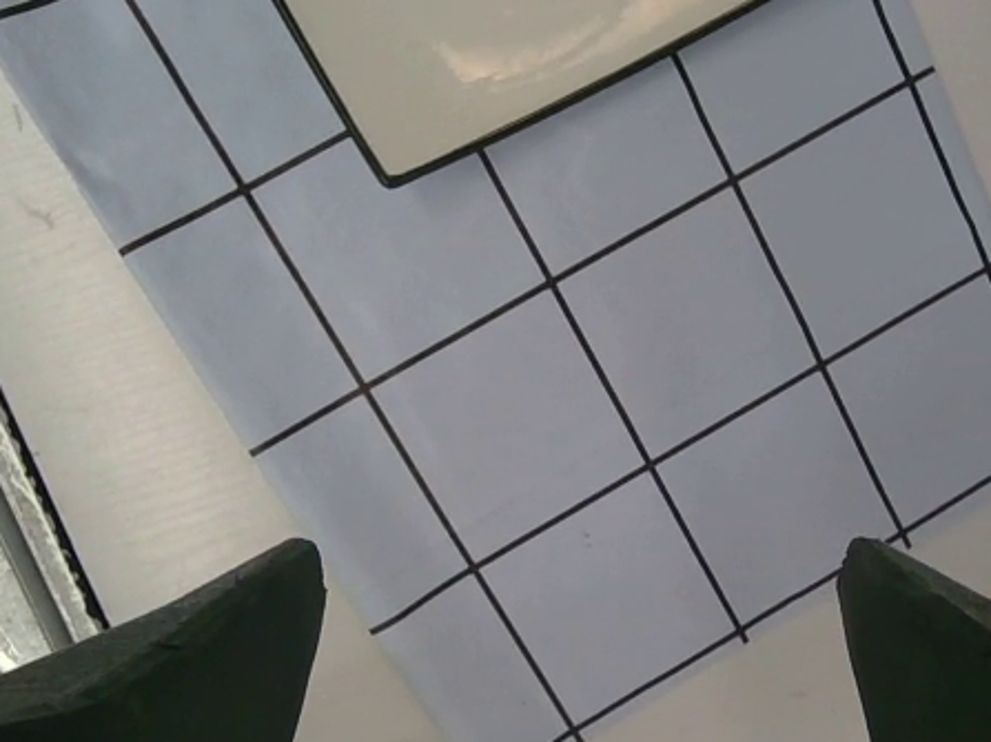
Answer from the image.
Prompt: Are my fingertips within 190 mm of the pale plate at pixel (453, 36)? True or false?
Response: False.

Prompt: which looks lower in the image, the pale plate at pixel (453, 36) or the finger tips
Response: The finger tips.

